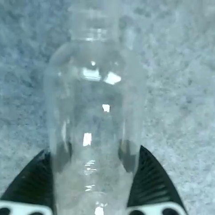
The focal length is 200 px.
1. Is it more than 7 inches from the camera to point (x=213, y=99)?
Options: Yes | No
No
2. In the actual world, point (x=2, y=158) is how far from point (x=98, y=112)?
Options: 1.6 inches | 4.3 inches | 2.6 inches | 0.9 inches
2.6 inches
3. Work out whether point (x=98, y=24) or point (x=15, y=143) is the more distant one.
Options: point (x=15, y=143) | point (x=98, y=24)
point (x=15, y=143)
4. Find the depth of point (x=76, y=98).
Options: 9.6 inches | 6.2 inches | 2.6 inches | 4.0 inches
4.0 inches
